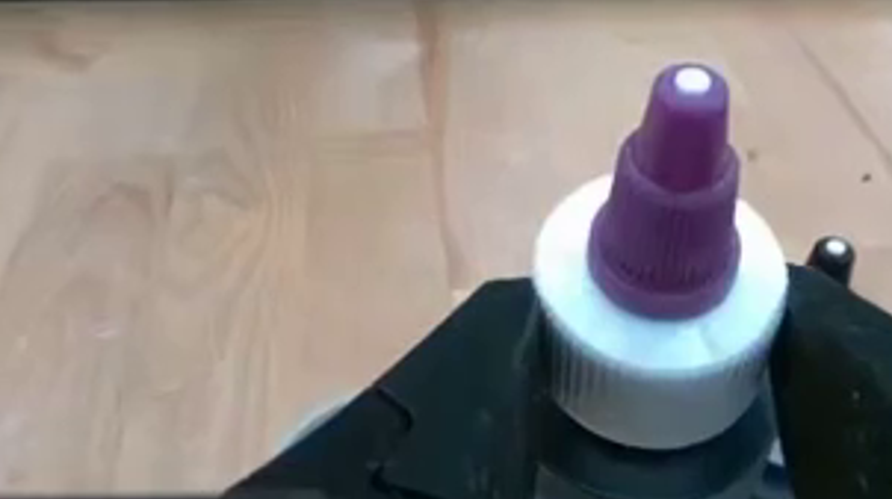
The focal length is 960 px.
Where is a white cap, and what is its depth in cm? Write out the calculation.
Location: (654, 376)
Opposite edges: (538, 296), (773, 342)
Apparent span = sqrt((773 - 538)**2 + (342 - 296)**2) = 239 px
Real span ~ 2.3 cm
Distance = focal length * real span / apparent span = 960 * 2.3 / 239 = 9.2 cm
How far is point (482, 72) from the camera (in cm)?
42.0
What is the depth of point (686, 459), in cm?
9.8
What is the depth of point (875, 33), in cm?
47.9
